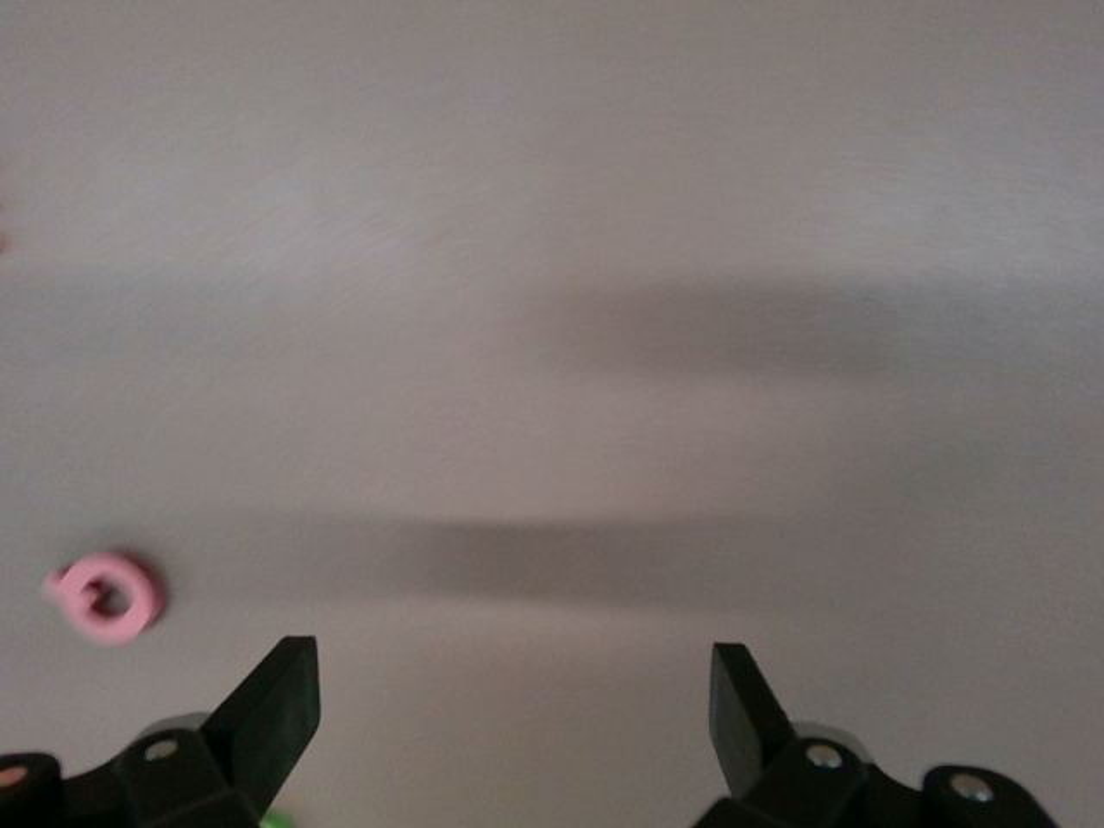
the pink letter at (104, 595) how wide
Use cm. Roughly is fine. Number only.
3
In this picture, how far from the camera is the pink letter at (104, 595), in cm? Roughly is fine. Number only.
25
